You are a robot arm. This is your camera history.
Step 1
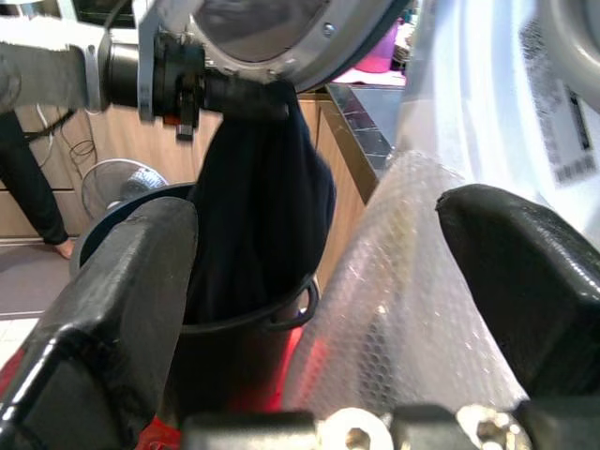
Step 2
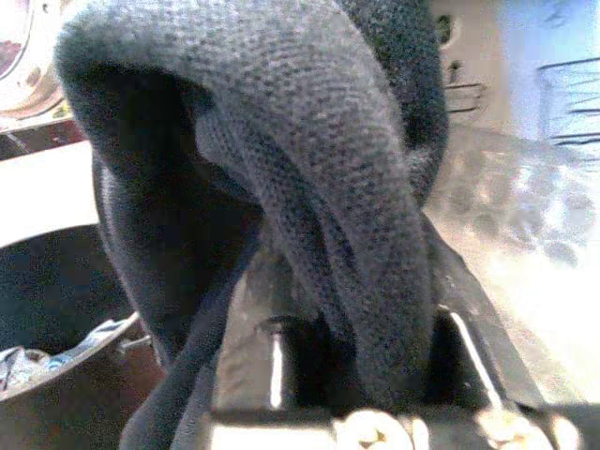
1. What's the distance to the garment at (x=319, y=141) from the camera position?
Roughly 5.1cm.
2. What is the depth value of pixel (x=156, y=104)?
Pixel (x=156, y=104) sits about 6.9cm away.
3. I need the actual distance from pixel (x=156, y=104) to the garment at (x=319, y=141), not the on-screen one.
About 3.5cm.
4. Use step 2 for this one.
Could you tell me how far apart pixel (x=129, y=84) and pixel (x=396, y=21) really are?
approx 4.6cm
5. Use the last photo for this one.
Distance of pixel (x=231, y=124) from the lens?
5.6cm or so.
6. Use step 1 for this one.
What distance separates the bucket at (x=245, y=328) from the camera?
The camera is 35.7cm from the bucket at (x=245, y=328).
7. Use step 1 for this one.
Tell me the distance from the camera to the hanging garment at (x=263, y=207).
The depth is 40.2cm.
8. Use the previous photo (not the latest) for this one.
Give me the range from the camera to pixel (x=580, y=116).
I'd say 16.7cm.
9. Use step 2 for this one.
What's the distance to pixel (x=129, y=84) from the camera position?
Somewhere near 6.4cm.
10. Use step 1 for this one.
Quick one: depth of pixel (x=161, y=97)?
The depth is 29.4cm.
